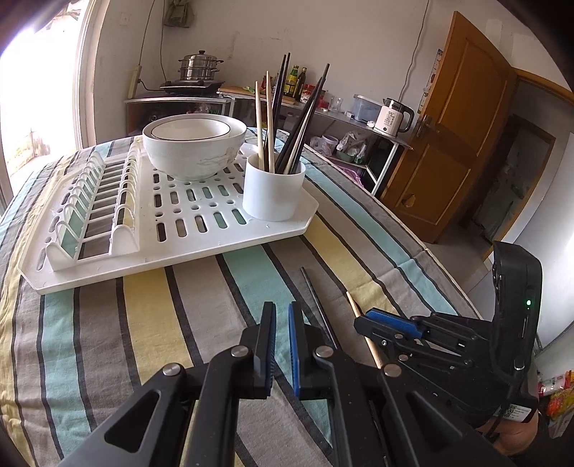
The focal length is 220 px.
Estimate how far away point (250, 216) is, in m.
0.254
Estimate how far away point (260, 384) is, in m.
0.068
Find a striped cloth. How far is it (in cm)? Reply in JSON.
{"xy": [182, 310], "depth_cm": 16.4}
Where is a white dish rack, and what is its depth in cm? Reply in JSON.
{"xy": [116, 218], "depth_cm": 19.3}
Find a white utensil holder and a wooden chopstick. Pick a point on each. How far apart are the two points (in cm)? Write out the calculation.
White utensil holder: pixel (269, 195), depth ~ 22.9 cm
Wooden chopstick: pixel (371, 347), depth ~ 17.8 cm
Offset across the image ~ 17.7 cm
Depth offset = 22.9 - 17.8 = 5.1 cm
Total distance = sqrt(offset across the image**2 + depth offset**2) = sqrt(17.7**2 + 5.1**2) = 18.4 cm
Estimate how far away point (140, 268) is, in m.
0.165
